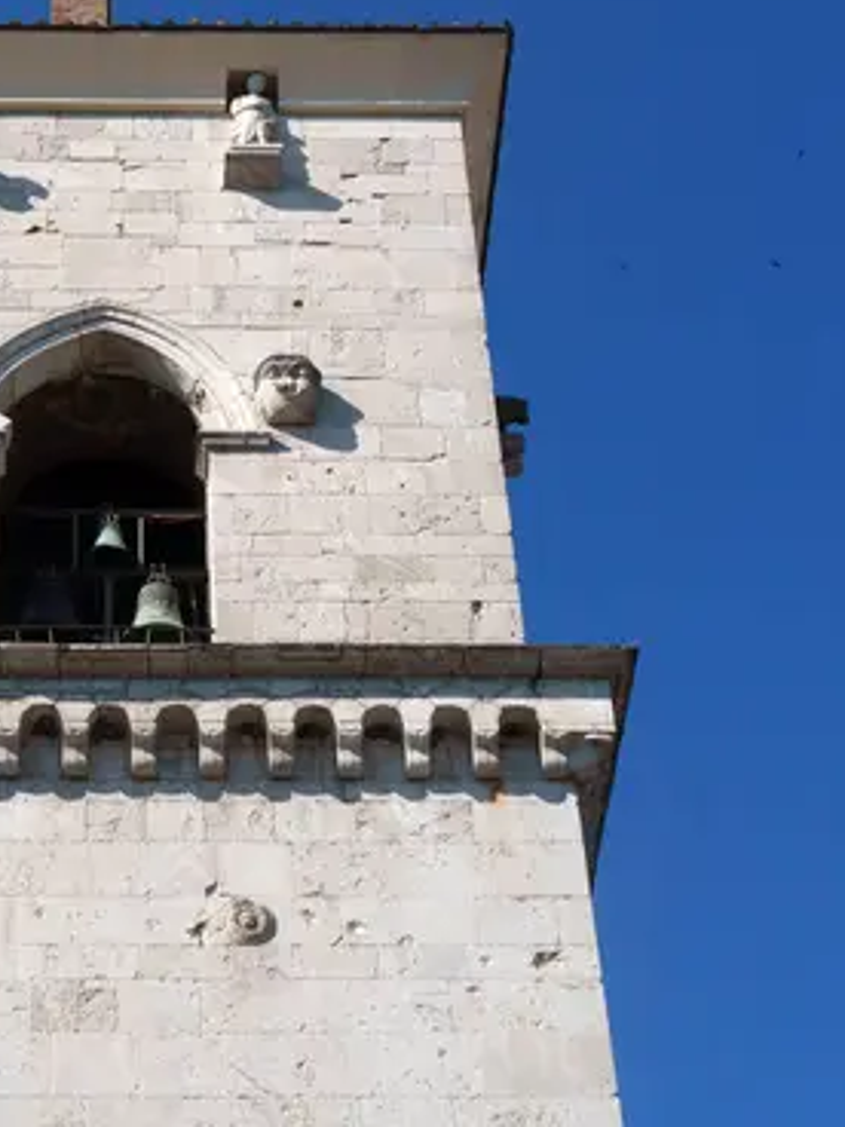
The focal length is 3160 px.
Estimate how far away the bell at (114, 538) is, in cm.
1812.5
